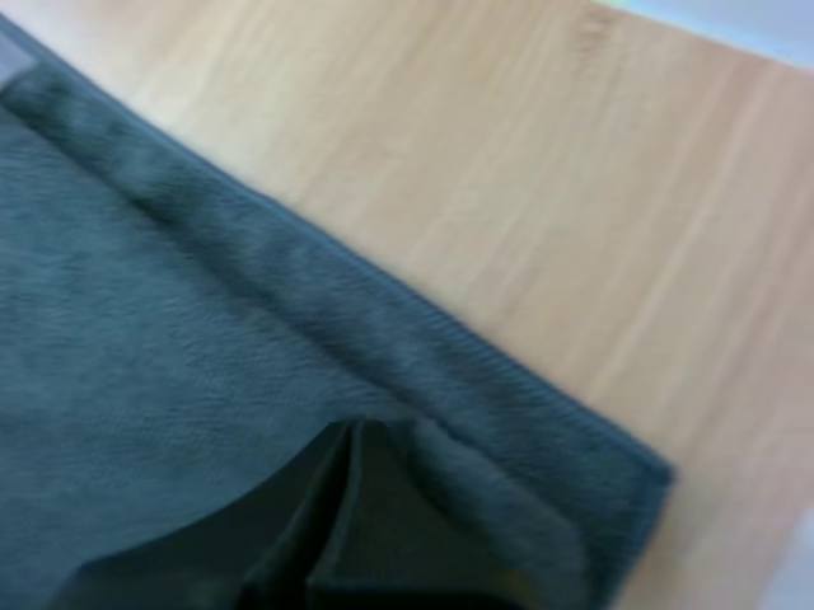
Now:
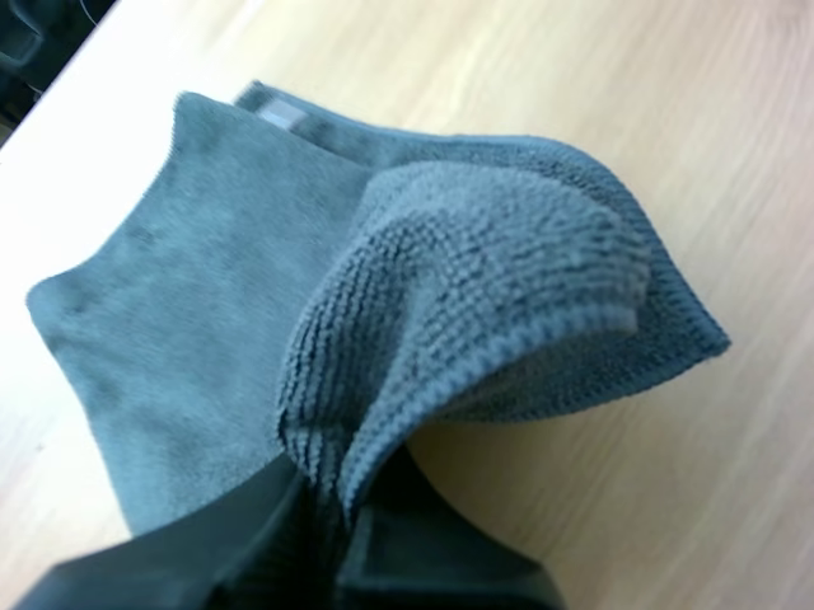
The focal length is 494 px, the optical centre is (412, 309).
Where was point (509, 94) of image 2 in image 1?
[267, 82]
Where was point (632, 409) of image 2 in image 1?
hidden
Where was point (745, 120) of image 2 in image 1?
[525, 163]
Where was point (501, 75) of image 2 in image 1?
[262, 53]
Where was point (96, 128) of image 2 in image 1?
out of view
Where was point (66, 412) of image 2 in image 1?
out of view
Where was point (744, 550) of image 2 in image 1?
out of view
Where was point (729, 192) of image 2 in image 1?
[495, 261]
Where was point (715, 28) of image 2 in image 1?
[509, 30]
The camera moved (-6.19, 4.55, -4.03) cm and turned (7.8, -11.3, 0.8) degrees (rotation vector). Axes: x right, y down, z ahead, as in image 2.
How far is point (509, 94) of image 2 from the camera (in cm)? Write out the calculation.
Match in image 1: (267, 82)
Lens distortion: small
Without the rotation = (267, 82) rotated by (-7.8, 11.3, -0.8) degrees = (370, 167)
Shift in x = 370 - 509 = -139 px
Pixels from centre = 370 - 412 = -42 px
Depth = (focal length * move right - pixels from centre * move ahead) / shift = (494 * (-6.19) - (-42) * (-4.03)) / (-139) = (-3057.86 - 169.26) / (-139) = -3227.12 / (-139) = 23.2 cm
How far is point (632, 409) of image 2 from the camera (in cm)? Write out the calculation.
Match in image 1: hidden, so can't triangulate
Depth: about 16.0 cm
